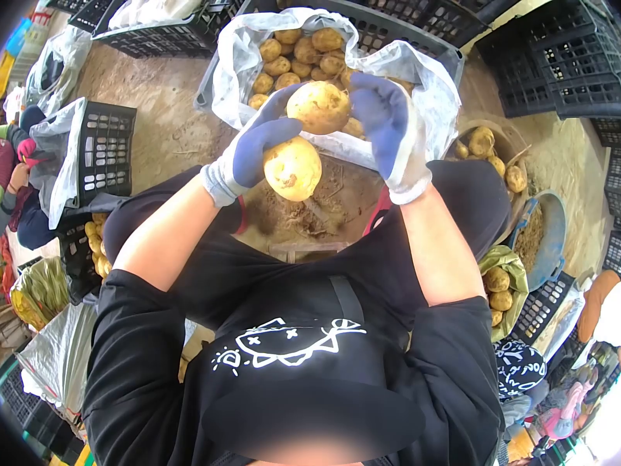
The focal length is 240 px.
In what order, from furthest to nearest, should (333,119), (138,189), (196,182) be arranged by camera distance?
(138,189) → (196,182) → (333,119)

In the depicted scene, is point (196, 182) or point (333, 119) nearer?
point (333, 119)

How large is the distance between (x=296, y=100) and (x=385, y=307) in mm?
362

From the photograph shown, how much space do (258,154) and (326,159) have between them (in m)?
0.468

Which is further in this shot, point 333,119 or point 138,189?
point 138,189

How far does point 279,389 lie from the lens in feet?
0.639

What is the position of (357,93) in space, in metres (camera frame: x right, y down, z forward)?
(0.046, -0.141, 0.211)

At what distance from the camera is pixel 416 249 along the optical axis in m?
0.305

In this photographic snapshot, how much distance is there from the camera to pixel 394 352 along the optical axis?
0.247 meters

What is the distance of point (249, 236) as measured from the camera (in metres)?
0.754

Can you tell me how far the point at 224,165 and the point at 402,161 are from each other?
0.196 metres

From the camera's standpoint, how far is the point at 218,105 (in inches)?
14.89

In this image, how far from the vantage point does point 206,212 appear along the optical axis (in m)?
0.279

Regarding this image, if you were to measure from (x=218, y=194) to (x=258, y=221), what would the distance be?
1.539 ft

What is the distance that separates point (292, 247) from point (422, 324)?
1.628 ft

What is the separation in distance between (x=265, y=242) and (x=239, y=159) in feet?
1.733

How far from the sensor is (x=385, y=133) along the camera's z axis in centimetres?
21.3

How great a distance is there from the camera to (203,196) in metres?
0.263

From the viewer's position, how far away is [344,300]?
366 millimetres

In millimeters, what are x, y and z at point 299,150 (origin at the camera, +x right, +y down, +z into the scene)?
(-12, -87, 242)

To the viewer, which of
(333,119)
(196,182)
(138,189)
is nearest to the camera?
(333,119)

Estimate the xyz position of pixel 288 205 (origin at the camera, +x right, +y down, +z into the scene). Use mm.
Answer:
(-65, -83, 719)
